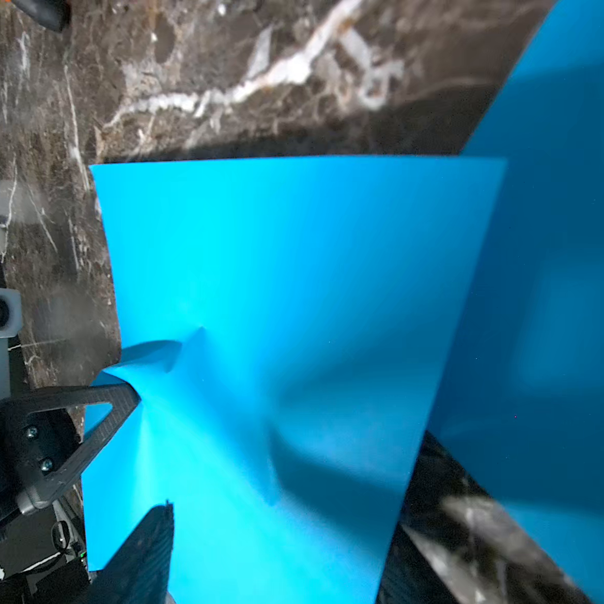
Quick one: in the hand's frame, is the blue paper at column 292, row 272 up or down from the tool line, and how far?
51 mm up
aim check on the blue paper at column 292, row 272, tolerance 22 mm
no
